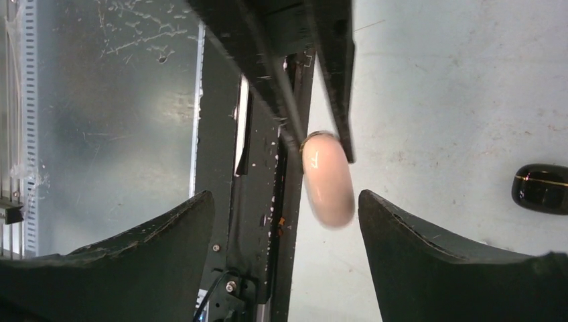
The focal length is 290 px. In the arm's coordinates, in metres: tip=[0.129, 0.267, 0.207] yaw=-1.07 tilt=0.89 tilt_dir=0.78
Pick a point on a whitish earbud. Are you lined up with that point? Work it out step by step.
Whitish earbud: pixel (324, 160)
Going straight down, the gripper lands at: (343, 169)
Gap right in the image ~ 0.020 m (measured in the arm's xy plane; from this camera angle, the point appears left of the landing spot)
Gap up in the image ~ 0.019 m
Image right, in the arm's axes = (cos(yaw), sin(yaw)) = (cos(-1.07), sin(-1.07)) = (0.480, -0.877)
Image up, in the arm's axes = (-sin(yaw), cos(yaw)) = (0.877, 0.480)
Move = gap right * image right + gap up * image up = 0.020 * (0.480, -0.877) + 0.019 * (0.877, 0.480) = (0.026, -0.008) m
New position = tip + move = (0.129, 0.267) + (0.026, -0.008) = (0.155, 0.259) m
Length of the move = sqrt(0.026**2 + (-0.008)**2) = 0.027 m
Lined up (within 0.02 m)? 0.027 >= 0.02, so no
